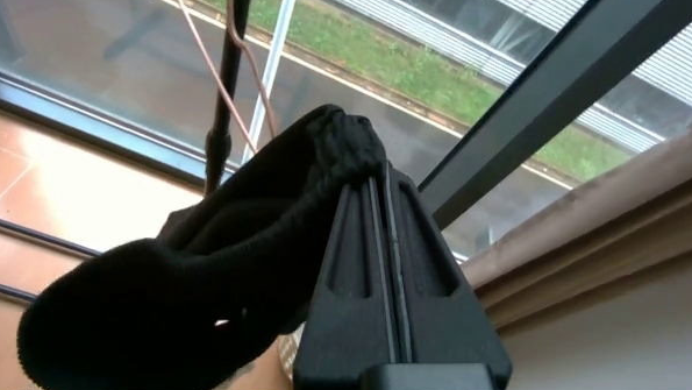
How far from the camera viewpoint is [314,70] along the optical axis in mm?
1084

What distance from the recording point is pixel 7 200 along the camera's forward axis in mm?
1100

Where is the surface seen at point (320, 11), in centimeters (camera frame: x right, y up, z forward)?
(-6.5, 46.1, 94.0)

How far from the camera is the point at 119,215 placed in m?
1.194

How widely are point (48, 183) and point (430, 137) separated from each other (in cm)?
120.5

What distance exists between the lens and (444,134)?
1.150 meters

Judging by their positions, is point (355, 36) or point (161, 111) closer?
point (355, 36)

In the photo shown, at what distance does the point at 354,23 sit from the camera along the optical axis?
946 mm

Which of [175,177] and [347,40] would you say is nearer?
[347,40]

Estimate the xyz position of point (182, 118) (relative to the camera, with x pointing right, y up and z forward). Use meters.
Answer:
(-0.599, 0.280, 1.369)

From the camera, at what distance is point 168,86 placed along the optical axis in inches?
49.75

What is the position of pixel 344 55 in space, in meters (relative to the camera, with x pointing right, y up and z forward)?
(-0.004, 0.379, 1.021)

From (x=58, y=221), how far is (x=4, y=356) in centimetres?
37.8

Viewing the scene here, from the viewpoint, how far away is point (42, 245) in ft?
3.512

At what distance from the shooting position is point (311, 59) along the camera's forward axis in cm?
106.0

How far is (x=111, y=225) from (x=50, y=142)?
38.2cm

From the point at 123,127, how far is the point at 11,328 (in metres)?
0.748

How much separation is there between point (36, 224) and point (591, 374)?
170.2 cm

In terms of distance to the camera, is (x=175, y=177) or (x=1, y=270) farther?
(x=175, y=177)

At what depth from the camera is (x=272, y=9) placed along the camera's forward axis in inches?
38.13

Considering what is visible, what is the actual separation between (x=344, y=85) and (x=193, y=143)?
0.700 meters
